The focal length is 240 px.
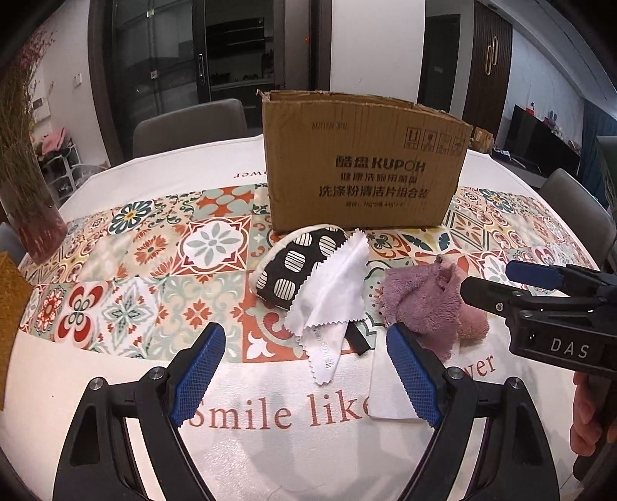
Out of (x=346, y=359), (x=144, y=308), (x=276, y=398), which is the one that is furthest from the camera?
(x=144, y=308)

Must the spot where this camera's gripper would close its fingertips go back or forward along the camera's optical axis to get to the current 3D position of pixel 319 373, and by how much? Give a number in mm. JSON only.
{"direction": "forward", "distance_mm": 38}

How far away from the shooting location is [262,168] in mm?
418

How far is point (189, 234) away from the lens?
278mm

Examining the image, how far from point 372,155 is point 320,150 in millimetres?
54

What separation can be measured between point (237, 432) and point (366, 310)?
15.2cm

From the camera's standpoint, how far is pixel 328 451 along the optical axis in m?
0.127

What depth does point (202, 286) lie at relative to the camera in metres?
0.227

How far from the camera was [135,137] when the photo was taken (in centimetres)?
51.0

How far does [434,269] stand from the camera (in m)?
0.205

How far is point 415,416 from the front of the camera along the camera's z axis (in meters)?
0.139

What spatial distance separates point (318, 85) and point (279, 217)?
129.4 cm

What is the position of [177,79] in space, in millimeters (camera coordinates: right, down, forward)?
(-810, -1149, 992)

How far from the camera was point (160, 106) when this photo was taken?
1.096 meters

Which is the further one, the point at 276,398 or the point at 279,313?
the point at 279,313

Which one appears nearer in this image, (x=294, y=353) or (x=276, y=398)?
(x=276, y=398)

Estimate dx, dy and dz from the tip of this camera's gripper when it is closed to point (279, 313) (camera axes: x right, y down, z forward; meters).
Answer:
(-0.023, 0.011, 0.077)

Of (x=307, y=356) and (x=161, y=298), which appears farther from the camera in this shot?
(x=161, y=298)

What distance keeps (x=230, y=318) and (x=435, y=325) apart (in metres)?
0.174

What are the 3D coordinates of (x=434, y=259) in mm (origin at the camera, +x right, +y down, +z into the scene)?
(153, -3, 255)

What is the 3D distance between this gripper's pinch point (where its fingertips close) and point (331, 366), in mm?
66

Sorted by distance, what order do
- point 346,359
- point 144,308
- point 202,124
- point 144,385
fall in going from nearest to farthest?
1. point 144,385
2. point 346,359
3. point 144,308
4. point 202,124

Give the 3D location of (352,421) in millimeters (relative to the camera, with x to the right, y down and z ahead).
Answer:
(34, 116, 143)

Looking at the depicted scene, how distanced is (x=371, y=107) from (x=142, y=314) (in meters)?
0.302

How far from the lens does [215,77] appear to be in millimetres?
2428

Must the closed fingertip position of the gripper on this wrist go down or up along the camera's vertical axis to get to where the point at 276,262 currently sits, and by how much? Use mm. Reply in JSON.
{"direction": "up", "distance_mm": 34}

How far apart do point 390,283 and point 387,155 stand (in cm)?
12.8
